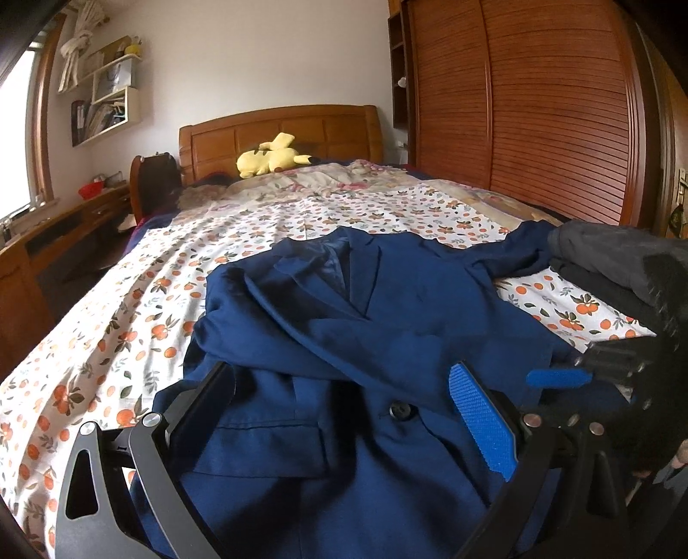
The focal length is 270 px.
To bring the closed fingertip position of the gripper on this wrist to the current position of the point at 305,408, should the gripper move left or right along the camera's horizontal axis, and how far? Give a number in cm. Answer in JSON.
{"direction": "left", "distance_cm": 3.1}

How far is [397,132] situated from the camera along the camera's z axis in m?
1.88

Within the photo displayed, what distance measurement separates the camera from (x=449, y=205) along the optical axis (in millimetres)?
794

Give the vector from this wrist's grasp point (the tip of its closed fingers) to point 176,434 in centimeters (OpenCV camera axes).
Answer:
(-5.2, 1.1, -6.9)

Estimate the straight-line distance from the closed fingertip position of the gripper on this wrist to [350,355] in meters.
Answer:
0.12

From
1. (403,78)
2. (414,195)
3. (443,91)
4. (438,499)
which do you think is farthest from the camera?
(403,78)

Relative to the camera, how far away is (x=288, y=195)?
3.713ft

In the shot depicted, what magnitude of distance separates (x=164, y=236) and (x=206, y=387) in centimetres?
100.1

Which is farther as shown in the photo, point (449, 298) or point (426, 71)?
point (426, 71)

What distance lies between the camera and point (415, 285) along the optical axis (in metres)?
0.42

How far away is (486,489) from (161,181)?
1.69m

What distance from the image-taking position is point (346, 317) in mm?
352

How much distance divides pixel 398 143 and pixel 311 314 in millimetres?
2074

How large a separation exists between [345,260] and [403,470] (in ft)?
1.30

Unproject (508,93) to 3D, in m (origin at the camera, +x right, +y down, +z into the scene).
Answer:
(0.688, -0.812, 0.703)

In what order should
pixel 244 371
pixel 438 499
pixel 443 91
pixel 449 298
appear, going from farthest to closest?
pixel 443 91 → pixel 449 298 → pixel 244 371 → pixel 438 499

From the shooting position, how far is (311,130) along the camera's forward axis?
1.63 m

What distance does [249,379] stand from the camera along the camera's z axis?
0.25m

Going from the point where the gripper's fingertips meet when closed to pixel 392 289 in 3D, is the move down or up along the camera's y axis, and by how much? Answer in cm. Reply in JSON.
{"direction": "up", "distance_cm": 3.6}

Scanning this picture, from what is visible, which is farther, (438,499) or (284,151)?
(284,151)

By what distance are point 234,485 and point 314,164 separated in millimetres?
1657

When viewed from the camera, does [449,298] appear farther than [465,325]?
Yes

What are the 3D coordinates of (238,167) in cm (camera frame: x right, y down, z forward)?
(-66.1, -77.6, 146.0)

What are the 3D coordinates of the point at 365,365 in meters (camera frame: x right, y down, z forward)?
(0.021, 0.069, 0.236)

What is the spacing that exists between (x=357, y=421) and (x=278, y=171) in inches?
62.41

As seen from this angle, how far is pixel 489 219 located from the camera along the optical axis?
649 mm

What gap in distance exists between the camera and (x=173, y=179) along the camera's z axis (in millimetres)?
1348
